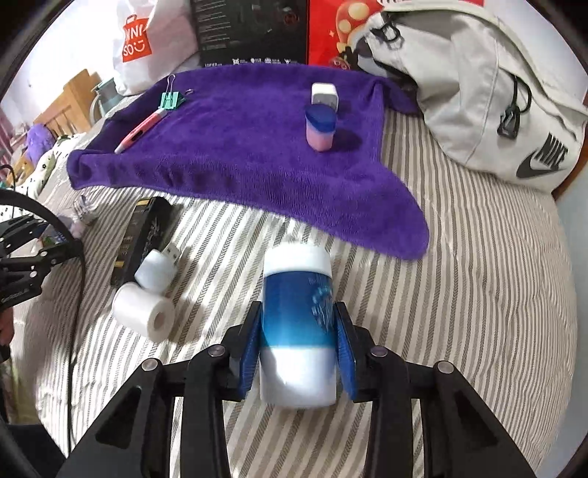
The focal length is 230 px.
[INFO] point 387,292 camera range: 12.9 cm
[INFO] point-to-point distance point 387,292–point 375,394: 7.7 cm
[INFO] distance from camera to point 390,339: 11.7 cm
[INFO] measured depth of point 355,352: 7.6 cm
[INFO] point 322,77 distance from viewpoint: 21.7 cm
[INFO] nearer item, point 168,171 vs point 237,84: point 168,171
